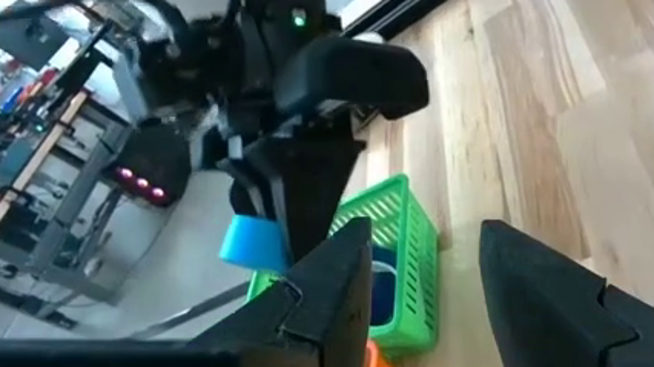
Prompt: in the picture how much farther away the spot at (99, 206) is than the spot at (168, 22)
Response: 3.29 m

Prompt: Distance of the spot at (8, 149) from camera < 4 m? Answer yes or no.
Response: yes

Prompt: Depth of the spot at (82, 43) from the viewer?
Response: 3.93 m

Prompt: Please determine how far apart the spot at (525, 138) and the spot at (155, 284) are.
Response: 2.87 m

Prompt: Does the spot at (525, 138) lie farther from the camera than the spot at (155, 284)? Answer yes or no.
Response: no

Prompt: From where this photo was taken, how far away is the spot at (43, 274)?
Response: 3.08 m

